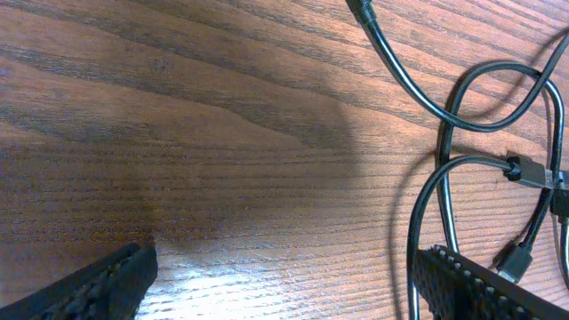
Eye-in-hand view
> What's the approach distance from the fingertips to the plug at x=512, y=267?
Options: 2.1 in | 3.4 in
2.1 in
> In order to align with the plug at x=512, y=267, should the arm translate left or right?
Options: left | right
right
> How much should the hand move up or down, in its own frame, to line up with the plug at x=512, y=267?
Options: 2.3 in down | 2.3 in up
2.3 in down
